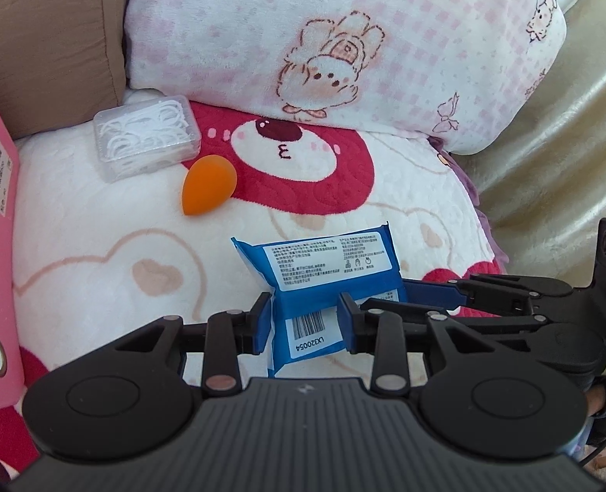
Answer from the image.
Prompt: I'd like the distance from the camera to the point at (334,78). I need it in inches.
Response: 10.3in.

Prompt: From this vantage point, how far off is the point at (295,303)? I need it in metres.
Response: 0.151m.

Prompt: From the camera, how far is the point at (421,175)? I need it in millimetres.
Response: 355mm.

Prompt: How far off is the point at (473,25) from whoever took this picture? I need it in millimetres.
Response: 223mm.

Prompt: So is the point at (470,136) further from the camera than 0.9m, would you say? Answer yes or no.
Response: No.

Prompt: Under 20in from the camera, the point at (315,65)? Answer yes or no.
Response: Yes.

